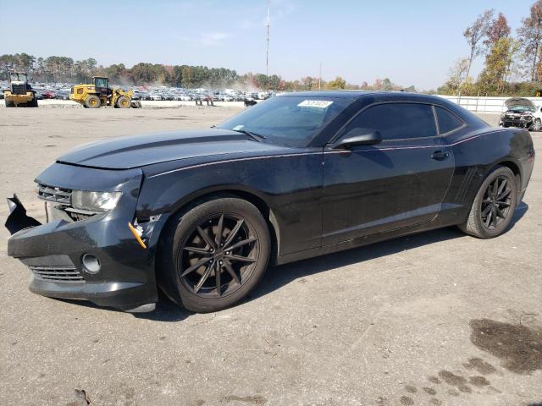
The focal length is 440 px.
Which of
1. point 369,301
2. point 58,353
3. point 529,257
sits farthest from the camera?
point 529,257

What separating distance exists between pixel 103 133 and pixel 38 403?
13.9 metres

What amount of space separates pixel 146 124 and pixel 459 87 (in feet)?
153

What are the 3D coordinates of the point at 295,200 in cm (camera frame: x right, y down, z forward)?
(17, -2, 311)

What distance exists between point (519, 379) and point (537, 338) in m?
0.54

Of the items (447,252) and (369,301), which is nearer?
(369,301)

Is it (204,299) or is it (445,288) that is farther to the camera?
(445,288)

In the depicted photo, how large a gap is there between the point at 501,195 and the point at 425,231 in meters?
0.99

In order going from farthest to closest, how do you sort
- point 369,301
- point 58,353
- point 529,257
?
point 529,257, point 369,301, point 58,353

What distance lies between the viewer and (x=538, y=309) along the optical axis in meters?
3.12

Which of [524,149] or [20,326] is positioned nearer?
[20,326]

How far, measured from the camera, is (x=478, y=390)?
7.41ft

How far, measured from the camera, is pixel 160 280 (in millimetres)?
2734

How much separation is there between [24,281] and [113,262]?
1.30 metres

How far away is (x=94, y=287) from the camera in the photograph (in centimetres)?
262

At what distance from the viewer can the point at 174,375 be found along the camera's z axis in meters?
2.32

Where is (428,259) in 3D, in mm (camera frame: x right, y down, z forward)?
(1453, 521, 4059)

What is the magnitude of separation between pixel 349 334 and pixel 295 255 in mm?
741

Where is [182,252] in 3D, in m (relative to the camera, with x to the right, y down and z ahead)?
(-0.56, 0.31, 2.76)

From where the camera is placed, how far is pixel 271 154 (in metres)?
3.08

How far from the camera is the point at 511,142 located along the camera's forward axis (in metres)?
4.66

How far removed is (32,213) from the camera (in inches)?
194

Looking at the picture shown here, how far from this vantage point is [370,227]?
3605mm
